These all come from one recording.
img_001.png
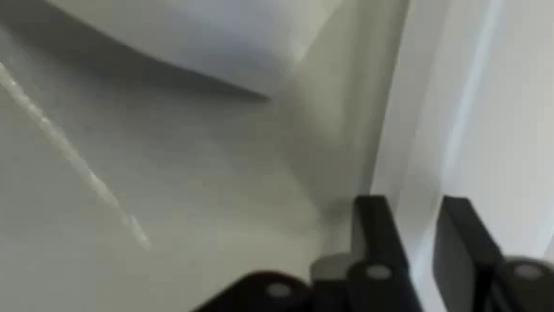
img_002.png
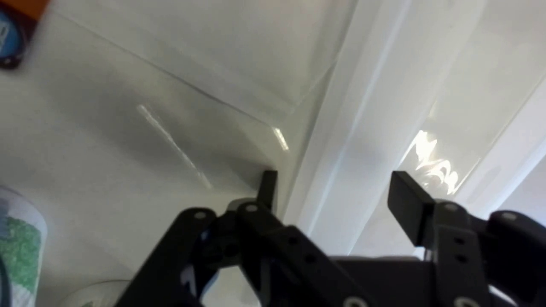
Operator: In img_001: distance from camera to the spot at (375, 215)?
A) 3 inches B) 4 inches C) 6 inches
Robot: C)
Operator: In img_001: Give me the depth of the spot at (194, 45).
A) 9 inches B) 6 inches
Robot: B)
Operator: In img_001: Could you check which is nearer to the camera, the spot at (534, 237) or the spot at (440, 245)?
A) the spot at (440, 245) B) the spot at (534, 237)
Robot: A)
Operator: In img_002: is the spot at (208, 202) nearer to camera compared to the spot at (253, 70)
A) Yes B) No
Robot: B)
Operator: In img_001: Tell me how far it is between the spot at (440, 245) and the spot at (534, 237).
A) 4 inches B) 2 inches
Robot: B)
